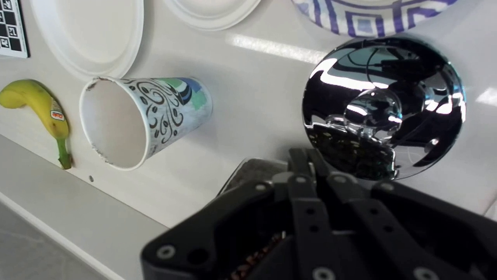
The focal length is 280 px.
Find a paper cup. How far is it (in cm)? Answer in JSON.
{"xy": [132, 121], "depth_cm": 29.9}
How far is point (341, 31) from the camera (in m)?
0.217
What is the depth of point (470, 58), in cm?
21.3
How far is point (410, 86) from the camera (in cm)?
22.6
